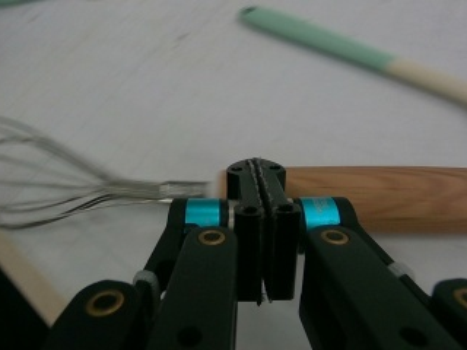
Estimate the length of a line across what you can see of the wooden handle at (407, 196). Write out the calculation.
Physical size: about 2.2 cm
Edges: (407, 233), (408, 167)
Size in the image = sqrt((408 - 407)^2 + (233 - 167)^2) = 66 px
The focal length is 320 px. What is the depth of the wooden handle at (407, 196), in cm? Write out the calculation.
Depth = focal length * physical size / size in the image = 320 * 2.2 / 66 = 10.7 cm
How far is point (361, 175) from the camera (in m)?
0.105
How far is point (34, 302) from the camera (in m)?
0.140
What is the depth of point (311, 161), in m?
0.139
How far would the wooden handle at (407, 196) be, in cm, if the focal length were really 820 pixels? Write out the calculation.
Depth = focal length * physical size / size in the image = 820 * 2.2 / 66 = 27.3 cm
